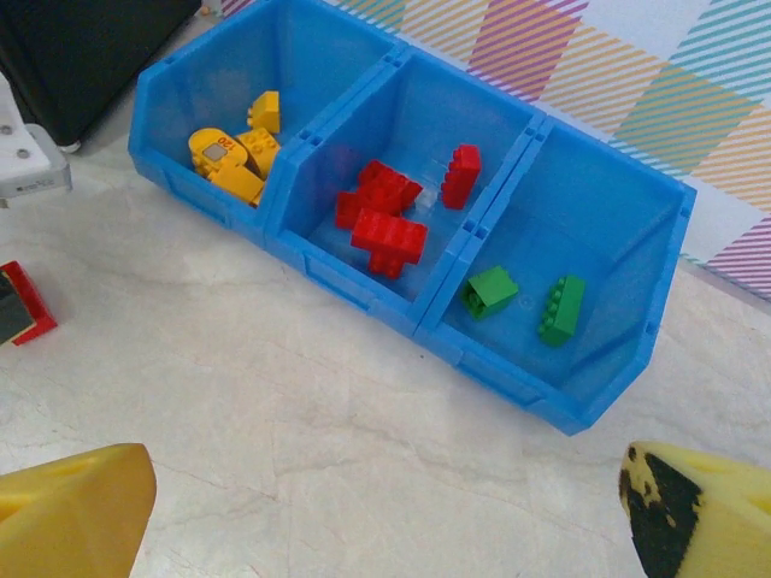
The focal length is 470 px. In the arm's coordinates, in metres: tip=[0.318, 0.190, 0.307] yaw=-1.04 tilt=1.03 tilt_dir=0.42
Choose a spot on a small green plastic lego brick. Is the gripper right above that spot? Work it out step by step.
Small green plastic lego brick: pixel (490, 289)
Spot straight below the gripper: (312, 554)
Offset right in the image: about 0.145 m
Offset up in the image: about 0.210 m
Image right, in the arm's axes = (cos(yaw), sin(yaw)) = (cos(-1.04), sin(-1.04)) = (0.506, -0.862)
Image up, in the arm's axes = (-sin(yaw), cos(yaw)) = (0.862, 0.506)
Move = offset right * image right + offset up * image up = 0.145 * (0.506, -0.862) + 0.210 * (0.862, 0.506) = (0.254, -0.019) m
New position = tip + move = (0.318, 0.190) + (0.254, -0.019) = (0.572, 0.171) m
Length of the move = sqrt(0.254^2 + (-0.019)^2) = 0.255 m
Lined up (within 0.02 m)? 0.255 >= 0.02, so no
